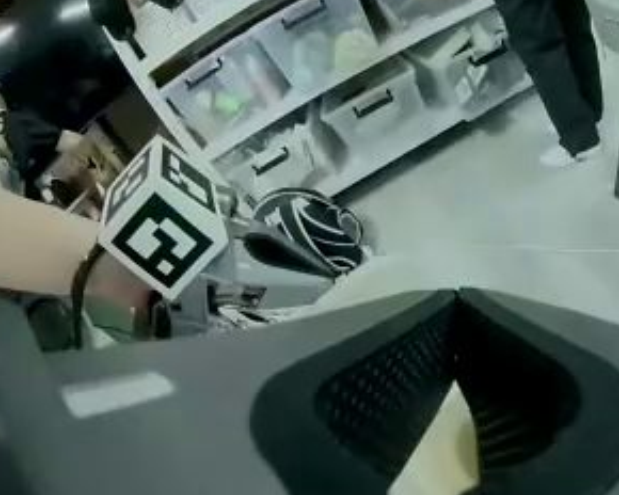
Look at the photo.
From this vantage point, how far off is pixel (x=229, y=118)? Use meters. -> approximately 1.334 m
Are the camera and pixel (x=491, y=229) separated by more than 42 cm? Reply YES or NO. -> YES
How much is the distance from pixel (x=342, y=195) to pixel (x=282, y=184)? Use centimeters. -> approximately 37.5 cm
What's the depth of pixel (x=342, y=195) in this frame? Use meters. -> approximately 1.721 m
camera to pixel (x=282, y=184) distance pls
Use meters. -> approximately 1.479 m
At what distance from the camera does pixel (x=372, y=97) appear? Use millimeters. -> approximately 1162 mm
